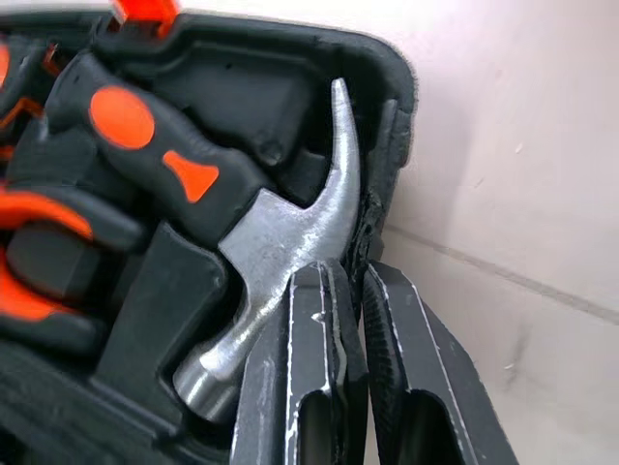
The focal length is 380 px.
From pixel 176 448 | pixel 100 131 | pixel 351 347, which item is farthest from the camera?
pixel 100 131

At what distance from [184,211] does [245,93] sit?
43 mm

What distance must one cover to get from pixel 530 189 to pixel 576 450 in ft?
0.23

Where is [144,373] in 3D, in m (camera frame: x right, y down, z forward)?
(-0.046, 0.040, 0.108)

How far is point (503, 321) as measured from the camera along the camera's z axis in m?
0.11

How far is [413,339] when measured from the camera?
6.5 cm

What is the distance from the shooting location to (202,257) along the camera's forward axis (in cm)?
11.0

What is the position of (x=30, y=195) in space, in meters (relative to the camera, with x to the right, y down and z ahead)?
(-0.094, -0.013, 0.128)

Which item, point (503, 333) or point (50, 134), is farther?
point (50, 134)

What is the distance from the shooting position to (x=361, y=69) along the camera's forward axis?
0.11 metres

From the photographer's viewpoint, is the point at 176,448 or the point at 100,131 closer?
the point at 176,448

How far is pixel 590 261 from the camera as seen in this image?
4.18 inches

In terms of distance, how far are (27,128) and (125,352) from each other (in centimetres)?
9.8

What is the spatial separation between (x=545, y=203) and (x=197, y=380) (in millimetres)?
113

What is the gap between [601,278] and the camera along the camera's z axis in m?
0.10

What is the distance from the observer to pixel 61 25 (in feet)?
0.49

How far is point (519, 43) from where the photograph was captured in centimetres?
12.8
